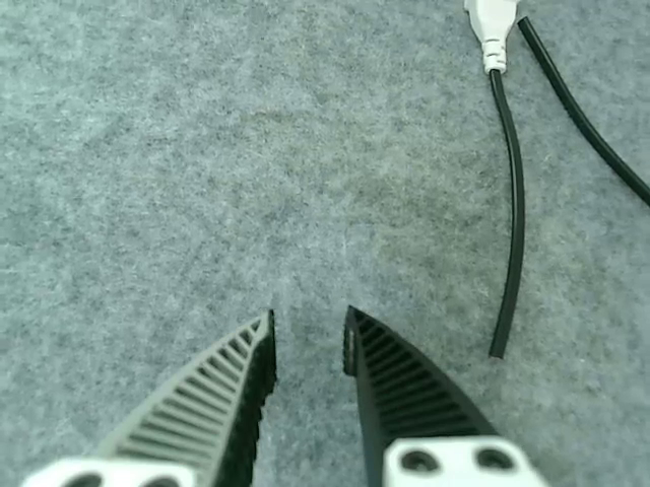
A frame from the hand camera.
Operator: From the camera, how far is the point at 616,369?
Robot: 18.4 cm.
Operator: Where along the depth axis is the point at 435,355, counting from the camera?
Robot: 17.5 cm.
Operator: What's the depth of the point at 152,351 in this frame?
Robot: 16.2 cm.
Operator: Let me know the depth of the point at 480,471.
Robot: 7.2 cm.
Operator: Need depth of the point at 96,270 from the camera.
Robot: 16.7 cm.
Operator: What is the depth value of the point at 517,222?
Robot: 18.9 cm.
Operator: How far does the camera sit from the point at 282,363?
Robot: 16.7 cm.
